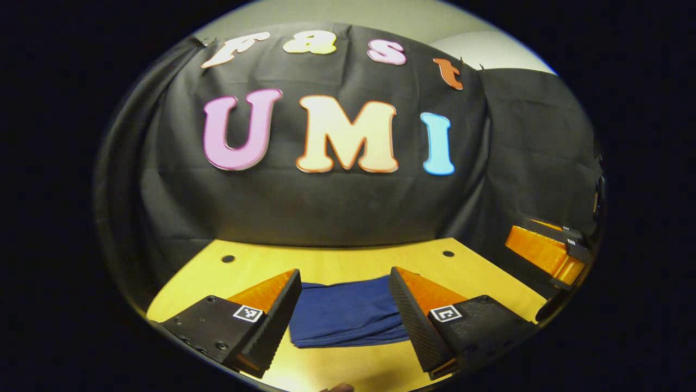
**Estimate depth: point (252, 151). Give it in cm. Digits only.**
48.7

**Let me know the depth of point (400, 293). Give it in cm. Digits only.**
9.8

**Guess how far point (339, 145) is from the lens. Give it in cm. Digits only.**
54.0

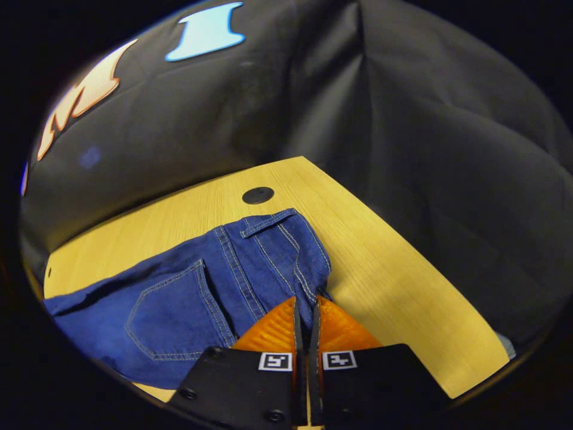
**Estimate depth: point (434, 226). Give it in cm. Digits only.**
44.9

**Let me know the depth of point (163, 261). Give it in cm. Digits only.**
19.9

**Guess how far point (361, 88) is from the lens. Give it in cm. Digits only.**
38.4

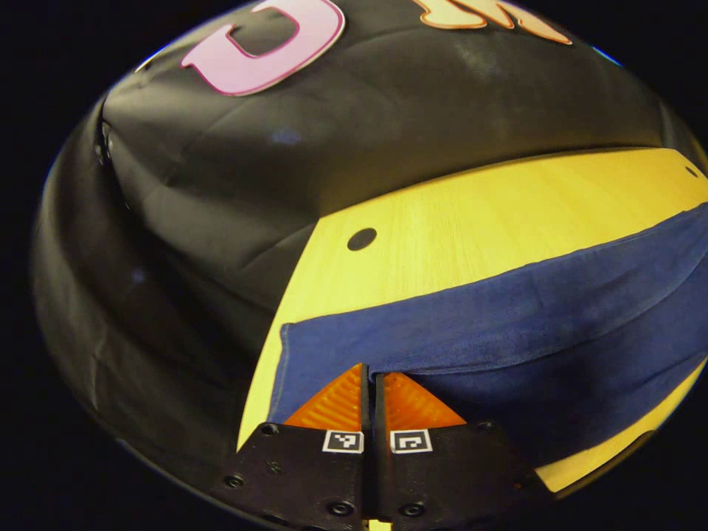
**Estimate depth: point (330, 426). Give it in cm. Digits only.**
7.2

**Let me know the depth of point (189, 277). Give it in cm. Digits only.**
61.0

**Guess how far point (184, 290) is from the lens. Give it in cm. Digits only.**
57.1

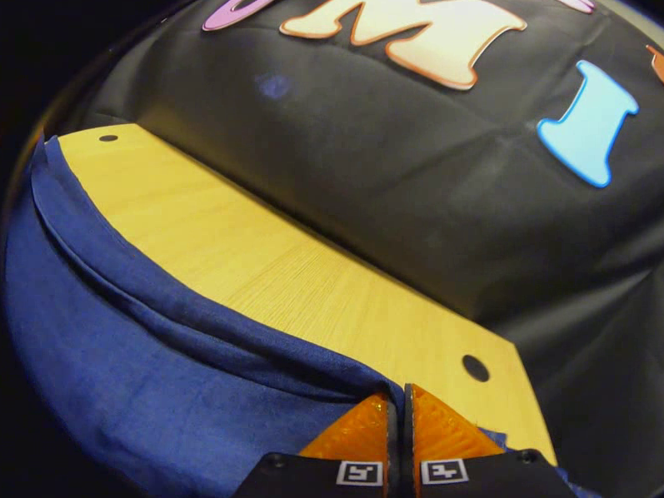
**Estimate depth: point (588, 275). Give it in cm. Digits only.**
35.0

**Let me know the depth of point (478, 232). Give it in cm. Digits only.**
39.0

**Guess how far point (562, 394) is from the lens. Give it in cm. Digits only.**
40.8

